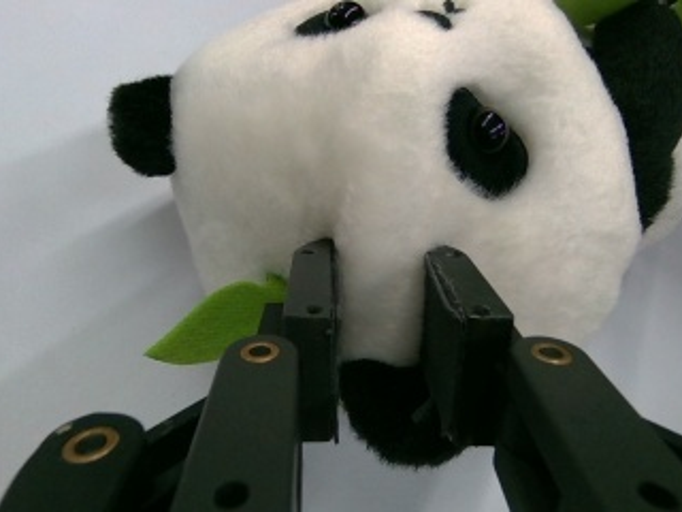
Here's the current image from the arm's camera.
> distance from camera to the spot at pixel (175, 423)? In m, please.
About 0.068 m from the camera.
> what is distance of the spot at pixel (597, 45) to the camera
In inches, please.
5.4 in.
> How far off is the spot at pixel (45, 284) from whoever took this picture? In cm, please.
14.1 cm, roughly.
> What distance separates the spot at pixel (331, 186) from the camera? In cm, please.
11.5 cm.
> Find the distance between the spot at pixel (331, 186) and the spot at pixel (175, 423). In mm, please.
Looks like 67 mm.
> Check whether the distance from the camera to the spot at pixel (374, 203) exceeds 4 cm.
Yep.
